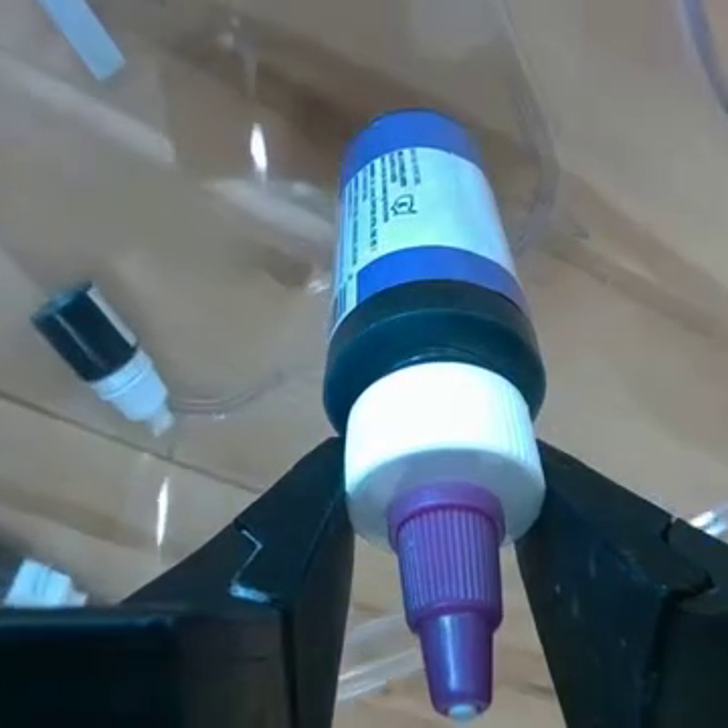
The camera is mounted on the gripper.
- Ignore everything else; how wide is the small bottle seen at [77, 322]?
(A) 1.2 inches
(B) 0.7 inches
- B
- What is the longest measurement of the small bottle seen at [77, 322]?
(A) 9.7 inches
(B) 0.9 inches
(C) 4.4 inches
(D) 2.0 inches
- D
